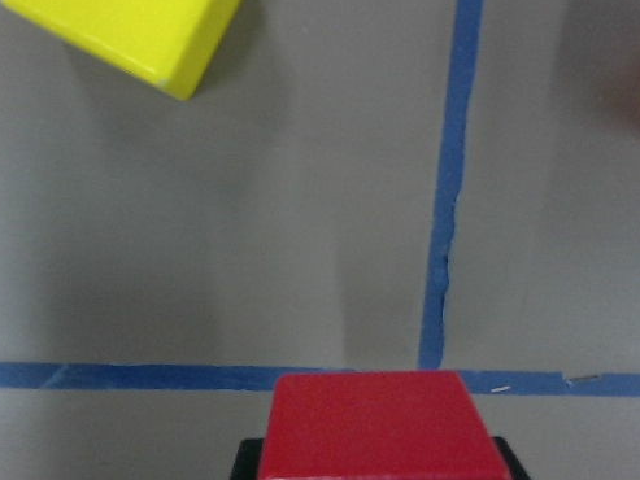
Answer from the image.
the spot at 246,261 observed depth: 221 millimetres
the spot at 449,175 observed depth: 224 millimetres
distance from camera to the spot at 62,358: 219 millimetres
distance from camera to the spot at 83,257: 216 millimetres
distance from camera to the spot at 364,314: 227 millimetres
